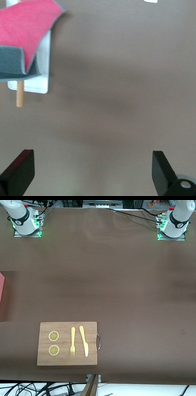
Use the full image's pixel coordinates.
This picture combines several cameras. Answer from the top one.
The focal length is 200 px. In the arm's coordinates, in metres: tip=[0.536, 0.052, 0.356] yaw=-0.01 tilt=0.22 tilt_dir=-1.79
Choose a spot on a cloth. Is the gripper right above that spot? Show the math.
Cloth: pixel (18, 24)
Spot straight below the gripper: (109, 60)
Gap right in the image ~ -0.170 m
Gap up in the image ~ 0.097 m
Image right, in the arm's axes = (cos(yaw), sin(yaw)) = (cos(-0.01), sin(-0.01)) = (1.000, -0.010)
Image up, in the arm's axes = (-sin(yaw), cos(yaw)) = (0.010, 1.000)
Move = gap right * image right + gap up * image up = -0.170 * (1.000, -0.010) + 0.097 * (0.010, 1.000) = (-0.169, 0.099) m
New position = tip + move = (0.536, 0.052) + (-0.169, 0.099) = (0.367, 0.151) m
Distance to move = sqrt((-0.169)**2 + 0.099**2) = 0.196 m
Lined up (within 0.02 m)? 0.196 >= 0.02, so no
